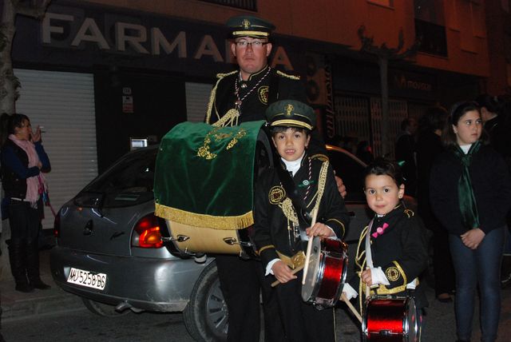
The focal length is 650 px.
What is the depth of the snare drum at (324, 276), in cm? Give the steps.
Edge pixels: (335, 239), (316, 306)
True size ~ 34.0 cm
Size in the image = sqrt((335 - 316)**2 + (306 - 239)**2) = 70 px
Distance = focal length * true size / size in the image = 650 * 34.0 / 70 = 315.7 cm
